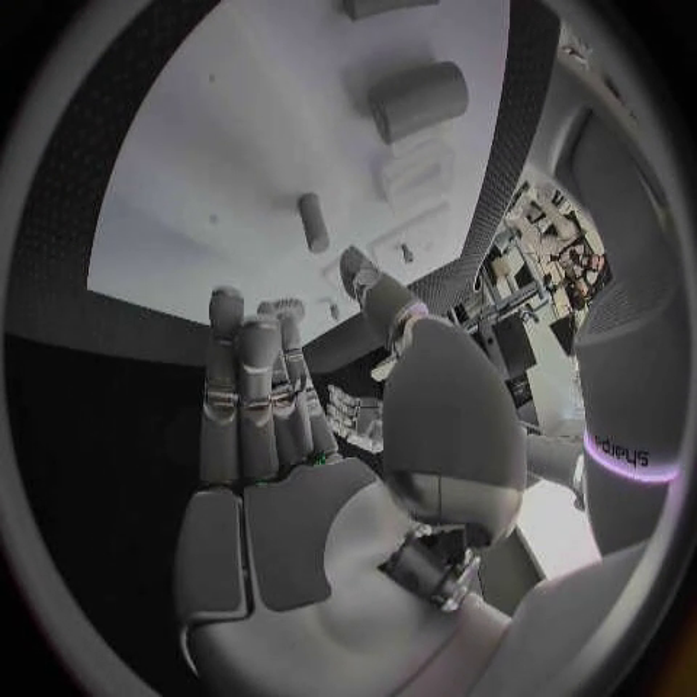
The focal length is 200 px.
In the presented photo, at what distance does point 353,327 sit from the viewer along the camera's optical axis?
0.484 metres

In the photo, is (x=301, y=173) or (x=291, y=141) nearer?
(x=291, y=141)

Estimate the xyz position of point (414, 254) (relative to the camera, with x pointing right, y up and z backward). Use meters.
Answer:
(0.110, 0.115, -0.277)

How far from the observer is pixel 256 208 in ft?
0.428

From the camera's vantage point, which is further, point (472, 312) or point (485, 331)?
point (472, 312)

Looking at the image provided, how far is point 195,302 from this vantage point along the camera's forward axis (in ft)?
0.606

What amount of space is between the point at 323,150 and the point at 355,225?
8.4cm

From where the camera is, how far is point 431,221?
0.218 m

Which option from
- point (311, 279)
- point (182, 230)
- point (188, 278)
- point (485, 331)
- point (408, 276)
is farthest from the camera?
point (485, 331)

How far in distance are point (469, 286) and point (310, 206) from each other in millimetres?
600

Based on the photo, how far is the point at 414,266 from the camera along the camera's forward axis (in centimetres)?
31.1

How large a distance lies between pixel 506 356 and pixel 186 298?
1497mm

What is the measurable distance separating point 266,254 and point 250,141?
0.324 feet

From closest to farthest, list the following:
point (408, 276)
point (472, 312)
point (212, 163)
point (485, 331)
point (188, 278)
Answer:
point (212, 163)
point (188, 278)
point (408, 276)
point (485, 331)
point (472, 312)

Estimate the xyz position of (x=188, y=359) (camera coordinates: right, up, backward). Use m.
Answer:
(-0.282, -0.017, -0.287)

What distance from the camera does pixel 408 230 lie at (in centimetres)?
21.9

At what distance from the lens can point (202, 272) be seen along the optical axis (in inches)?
6.13

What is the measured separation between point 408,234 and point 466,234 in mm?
142

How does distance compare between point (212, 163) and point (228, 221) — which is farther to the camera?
point (228, 221)

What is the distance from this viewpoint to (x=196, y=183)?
3.54 inches

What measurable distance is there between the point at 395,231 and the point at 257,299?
0.615 ft

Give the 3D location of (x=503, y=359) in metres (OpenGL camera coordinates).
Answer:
(1.040, -0.061, -1.017)

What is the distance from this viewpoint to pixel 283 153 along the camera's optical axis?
0.105 m
